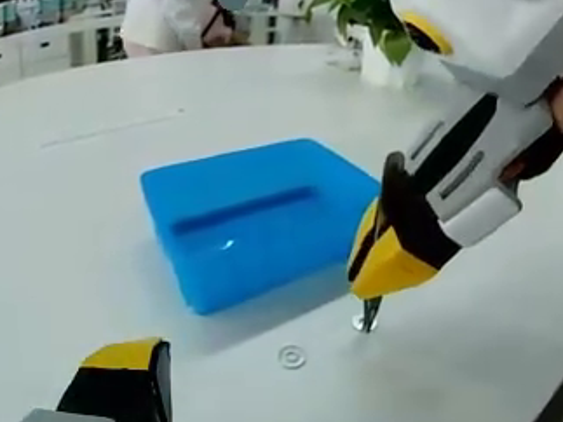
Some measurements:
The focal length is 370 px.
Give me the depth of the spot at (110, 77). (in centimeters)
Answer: 78
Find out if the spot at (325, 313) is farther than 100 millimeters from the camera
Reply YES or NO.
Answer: YES
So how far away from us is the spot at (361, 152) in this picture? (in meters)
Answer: 0.46
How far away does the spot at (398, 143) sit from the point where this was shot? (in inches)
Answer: 19
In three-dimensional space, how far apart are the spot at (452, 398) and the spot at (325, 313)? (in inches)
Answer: 4
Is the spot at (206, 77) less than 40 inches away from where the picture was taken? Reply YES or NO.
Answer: YES
